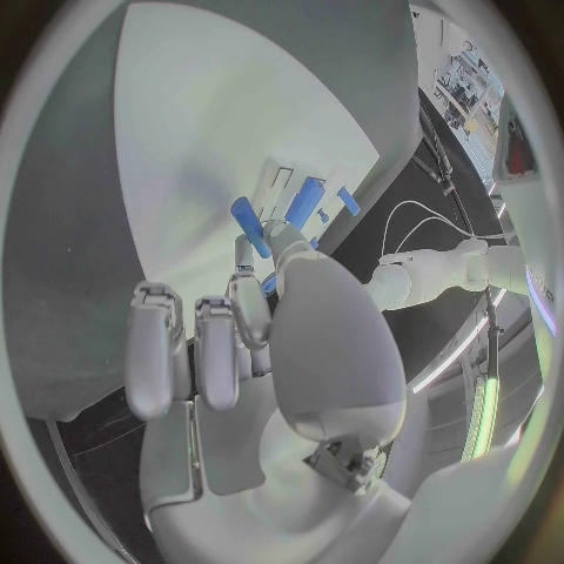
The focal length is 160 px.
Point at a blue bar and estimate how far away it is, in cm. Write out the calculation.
Location: (311, 190)
Edge pixels: (296, 196), (314, 208)
Span in the image = √((314 - 296)² + (208 - 196)²) = 22 px
Actual span ≈ 2.2 cm
Depth = focal length · actual span / span in the image = 160 · 2.2 / 22 = 16.0 cm
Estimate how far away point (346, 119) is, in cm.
12.8
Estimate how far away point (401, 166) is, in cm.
42.7
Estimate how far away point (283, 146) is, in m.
0.12
